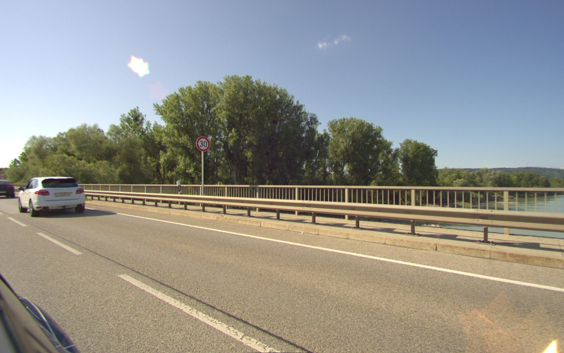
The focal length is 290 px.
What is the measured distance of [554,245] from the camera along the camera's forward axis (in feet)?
17.4

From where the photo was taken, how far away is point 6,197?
88.6 feet

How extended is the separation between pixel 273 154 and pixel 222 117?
1706 cm

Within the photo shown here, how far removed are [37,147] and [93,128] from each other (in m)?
22.5

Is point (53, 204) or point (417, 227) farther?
point (53, 204)

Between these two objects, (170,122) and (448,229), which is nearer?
(448,229)

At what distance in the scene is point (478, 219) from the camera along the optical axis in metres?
5.39

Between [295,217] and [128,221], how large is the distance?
619 centimetres

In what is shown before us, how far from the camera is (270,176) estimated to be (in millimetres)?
79194

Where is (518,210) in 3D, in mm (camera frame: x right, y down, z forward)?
(4139, 578, 5036)

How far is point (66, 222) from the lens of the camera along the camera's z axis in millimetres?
10963

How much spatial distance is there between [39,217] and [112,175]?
39.6m

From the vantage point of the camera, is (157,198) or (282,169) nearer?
(157,198)

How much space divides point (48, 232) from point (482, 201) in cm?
1172

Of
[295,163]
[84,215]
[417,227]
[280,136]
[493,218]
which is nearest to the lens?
[493,218]

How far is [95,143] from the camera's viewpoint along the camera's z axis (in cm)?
5768

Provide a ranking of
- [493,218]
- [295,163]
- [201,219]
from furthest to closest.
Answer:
[295,163], [201,219], [493,218]

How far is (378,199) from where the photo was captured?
8130 mm

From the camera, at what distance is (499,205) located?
20.8 ft

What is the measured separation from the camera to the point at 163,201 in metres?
13.1

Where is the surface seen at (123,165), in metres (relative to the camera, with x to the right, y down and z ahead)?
(-33.22, -2.10, 63.18)

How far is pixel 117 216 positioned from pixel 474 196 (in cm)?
1287

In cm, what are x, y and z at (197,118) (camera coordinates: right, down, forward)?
(-1990, -1368, 7245)
